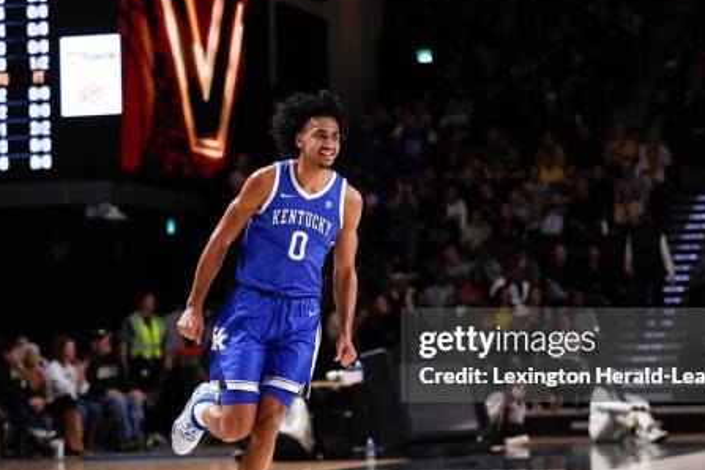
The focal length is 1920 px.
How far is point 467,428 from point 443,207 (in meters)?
7.11

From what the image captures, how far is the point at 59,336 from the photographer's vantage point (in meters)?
20.8

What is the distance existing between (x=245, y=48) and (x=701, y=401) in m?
7.13

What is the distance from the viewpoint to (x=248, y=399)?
7.99m

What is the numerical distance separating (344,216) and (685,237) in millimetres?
16554

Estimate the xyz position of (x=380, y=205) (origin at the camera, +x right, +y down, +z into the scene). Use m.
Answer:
(0.37, -0.38, 24.75)

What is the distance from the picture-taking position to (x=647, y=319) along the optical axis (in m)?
21.1

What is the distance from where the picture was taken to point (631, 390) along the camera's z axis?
2062 cm

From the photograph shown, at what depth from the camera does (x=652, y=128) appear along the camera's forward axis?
973 inches

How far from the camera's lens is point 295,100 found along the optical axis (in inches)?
328

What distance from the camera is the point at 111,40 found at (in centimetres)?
1917

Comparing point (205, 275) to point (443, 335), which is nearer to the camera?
point (205, 275)

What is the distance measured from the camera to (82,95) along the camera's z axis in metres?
19.1

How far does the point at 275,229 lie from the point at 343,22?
68.3 feet

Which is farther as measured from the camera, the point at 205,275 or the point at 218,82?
the point at 218,82

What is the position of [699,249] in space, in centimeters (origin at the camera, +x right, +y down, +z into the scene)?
(432, 19, 2393)

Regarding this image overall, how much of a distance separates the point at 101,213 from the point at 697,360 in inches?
264

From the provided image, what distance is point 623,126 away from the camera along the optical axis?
26184 mm

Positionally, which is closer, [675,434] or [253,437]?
[253,437]

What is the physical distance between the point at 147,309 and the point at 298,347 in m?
13.3

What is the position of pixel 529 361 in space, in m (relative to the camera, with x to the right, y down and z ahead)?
(1.88, 1.35, 20.47)

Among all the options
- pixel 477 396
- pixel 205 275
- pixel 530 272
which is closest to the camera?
pixel 205 275

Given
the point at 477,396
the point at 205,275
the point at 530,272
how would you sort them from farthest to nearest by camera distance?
the point at 530,272, the point at 477,396, the point at 205,275
